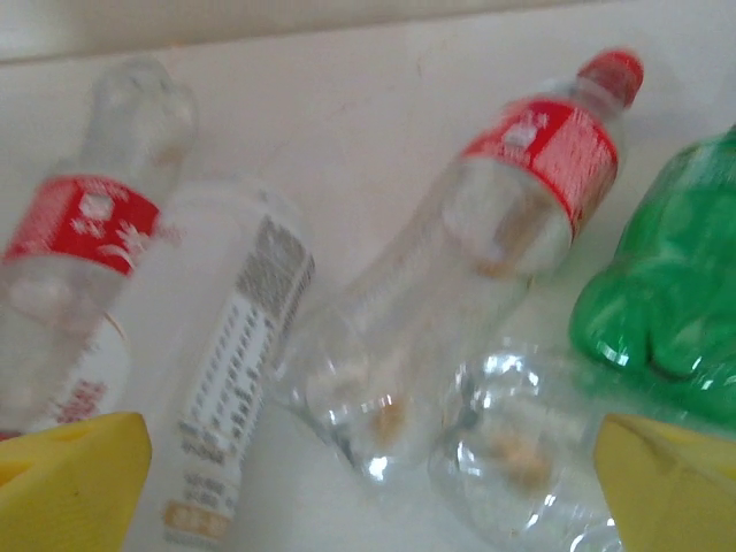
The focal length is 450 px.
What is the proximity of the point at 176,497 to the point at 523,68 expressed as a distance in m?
0.324

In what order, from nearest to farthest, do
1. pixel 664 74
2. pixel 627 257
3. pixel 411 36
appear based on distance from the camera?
pixel 627 257 → pixel 664 74 → pixel 411 36

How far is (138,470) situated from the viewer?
9.2 centimetres

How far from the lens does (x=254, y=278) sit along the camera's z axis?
0.149 metres

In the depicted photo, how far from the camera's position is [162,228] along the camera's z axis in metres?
0.163

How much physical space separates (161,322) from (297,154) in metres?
0.173

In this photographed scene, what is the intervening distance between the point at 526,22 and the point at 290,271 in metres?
0.316

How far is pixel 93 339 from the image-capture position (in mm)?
137

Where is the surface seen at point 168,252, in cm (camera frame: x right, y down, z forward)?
(-6.9, -0.8, 15.7)

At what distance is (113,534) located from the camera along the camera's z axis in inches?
3.29

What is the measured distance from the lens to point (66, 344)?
0.546ft

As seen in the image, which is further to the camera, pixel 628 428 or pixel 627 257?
pixel 627 257

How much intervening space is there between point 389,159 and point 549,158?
0.393 ft

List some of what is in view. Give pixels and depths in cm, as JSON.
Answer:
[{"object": "green bottle", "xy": [667, 288], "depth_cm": 13.6}]

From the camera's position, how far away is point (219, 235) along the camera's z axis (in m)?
0.160

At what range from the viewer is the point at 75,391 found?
12.8 cm

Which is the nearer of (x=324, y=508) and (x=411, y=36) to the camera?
(x=324, y=508)

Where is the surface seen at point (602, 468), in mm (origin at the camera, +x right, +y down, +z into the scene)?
(49, 40, 93)
